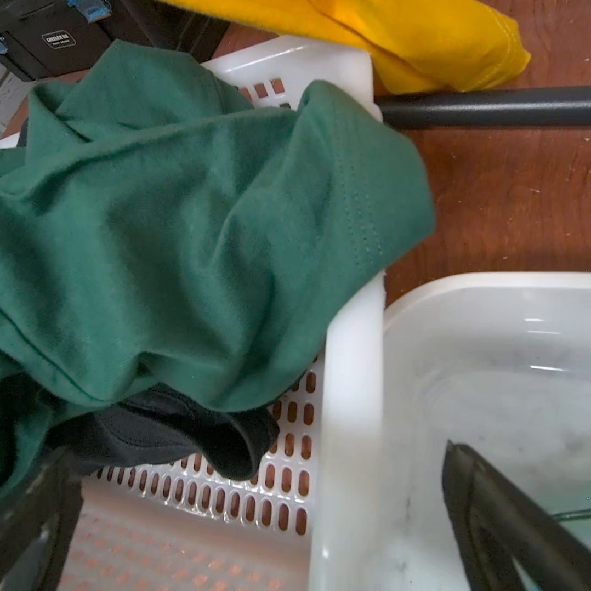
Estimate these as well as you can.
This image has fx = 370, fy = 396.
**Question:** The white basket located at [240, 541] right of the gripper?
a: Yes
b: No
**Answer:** b: No

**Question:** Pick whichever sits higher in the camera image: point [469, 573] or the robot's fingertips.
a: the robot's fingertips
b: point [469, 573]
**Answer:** a: the robot's fingertips

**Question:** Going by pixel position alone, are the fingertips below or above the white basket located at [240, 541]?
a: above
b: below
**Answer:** a: above

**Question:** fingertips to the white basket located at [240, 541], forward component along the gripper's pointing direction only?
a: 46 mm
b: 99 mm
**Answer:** a: 46 mm

